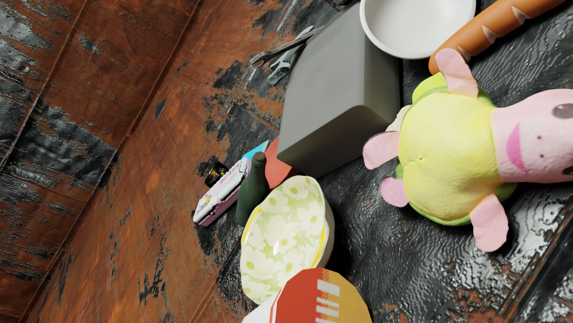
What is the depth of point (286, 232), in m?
0.561
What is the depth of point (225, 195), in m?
0.885
